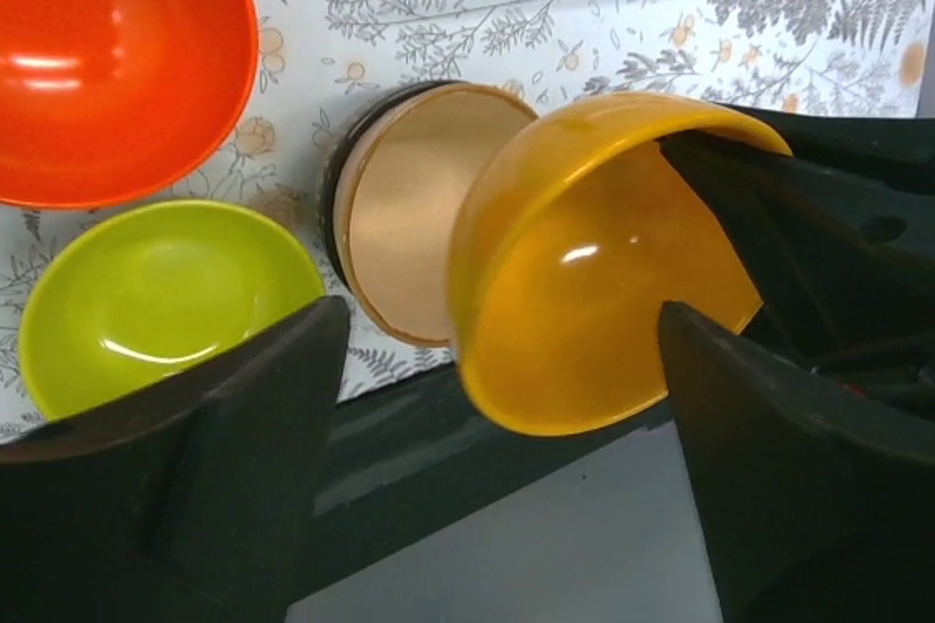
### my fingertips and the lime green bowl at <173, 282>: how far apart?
Approx. 0.205m

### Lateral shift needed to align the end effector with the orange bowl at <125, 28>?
Left by 0.130m

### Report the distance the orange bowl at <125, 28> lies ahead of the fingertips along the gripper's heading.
Approx. 0.112m

